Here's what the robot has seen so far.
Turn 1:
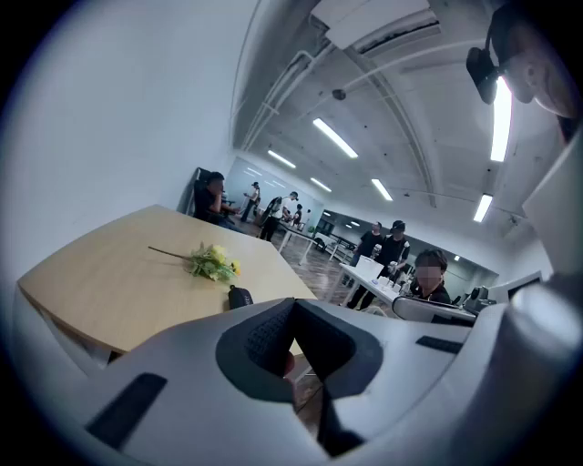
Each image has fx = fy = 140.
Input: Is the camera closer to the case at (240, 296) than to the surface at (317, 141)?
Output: Yes.
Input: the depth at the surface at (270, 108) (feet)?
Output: 6.6
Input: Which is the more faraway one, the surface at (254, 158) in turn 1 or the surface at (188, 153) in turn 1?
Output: surface at (254, 158) in turn 1
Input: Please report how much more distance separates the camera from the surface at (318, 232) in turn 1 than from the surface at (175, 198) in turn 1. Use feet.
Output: 15.2
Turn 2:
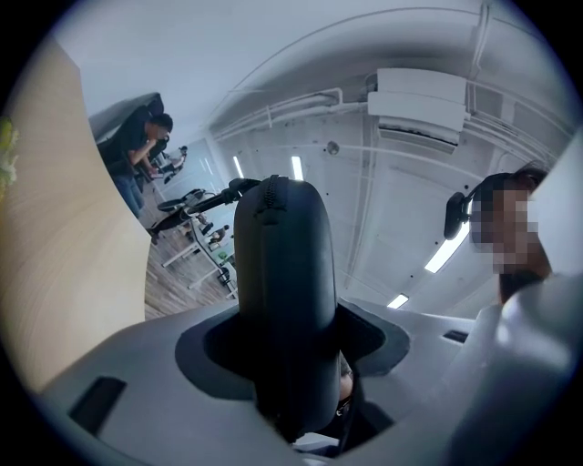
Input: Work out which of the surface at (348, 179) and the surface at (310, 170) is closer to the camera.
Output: surface at (348, 179)
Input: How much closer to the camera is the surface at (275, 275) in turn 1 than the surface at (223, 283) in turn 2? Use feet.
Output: 13.1
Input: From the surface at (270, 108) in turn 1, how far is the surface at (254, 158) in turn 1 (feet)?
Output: 10.4
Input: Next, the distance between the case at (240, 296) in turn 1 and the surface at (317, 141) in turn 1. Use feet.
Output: 16.3
